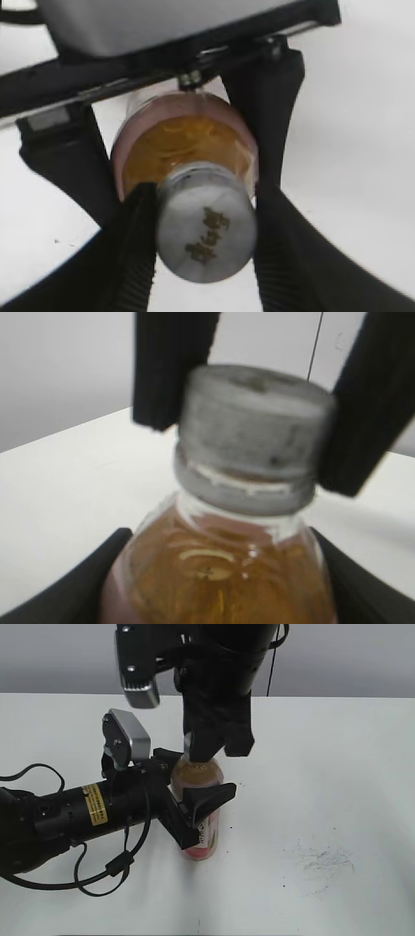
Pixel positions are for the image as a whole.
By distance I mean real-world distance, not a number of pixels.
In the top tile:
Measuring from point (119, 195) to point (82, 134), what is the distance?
1.12 inches

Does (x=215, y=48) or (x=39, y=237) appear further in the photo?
(x=39, y=237)

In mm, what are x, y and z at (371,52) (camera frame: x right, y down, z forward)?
(139, -88, 329)

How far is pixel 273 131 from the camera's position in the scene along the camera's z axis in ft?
0.529

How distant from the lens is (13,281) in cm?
33.0

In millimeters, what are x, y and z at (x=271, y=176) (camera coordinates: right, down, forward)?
(28, 9, 175)

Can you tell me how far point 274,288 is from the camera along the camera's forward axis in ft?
0.305

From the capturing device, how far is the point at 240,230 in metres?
0.105

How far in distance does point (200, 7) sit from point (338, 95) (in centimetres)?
29.3

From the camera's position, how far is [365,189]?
1.189ft

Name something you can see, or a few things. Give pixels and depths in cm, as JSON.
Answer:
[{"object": "cap", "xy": [206, 232], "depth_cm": 10.4}]

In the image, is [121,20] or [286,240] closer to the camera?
[121,20]

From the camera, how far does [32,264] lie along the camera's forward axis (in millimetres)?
329

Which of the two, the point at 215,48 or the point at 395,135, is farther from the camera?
the point at 395,135

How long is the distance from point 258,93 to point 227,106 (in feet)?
0.044

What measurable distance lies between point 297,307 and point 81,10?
0.203ft

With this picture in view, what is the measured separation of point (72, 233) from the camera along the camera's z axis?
0.328 meters

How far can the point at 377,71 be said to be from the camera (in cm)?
33.4
